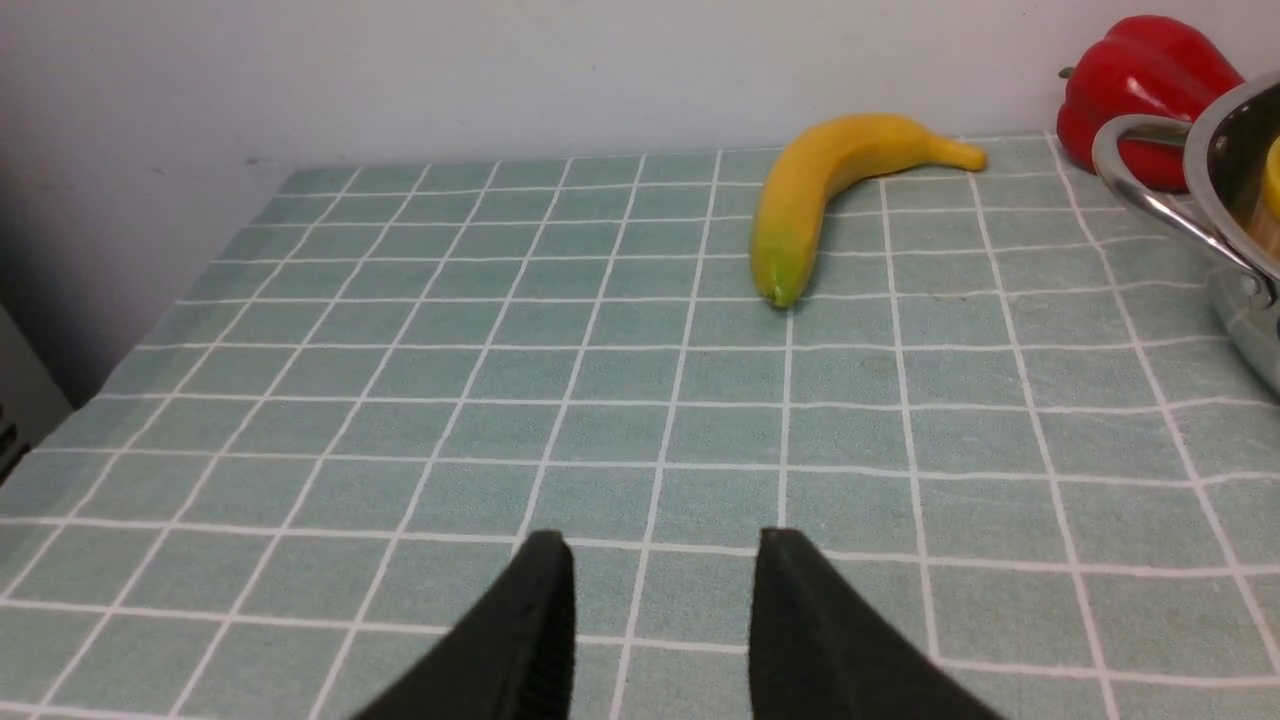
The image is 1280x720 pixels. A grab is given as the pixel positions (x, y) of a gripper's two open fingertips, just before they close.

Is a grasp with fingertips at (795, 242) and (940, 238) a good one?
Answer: No

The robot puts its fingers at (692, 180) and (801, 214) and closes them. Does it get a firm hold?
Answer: No

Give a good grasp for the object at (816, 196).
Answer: [[739, 206], [872, 201]]

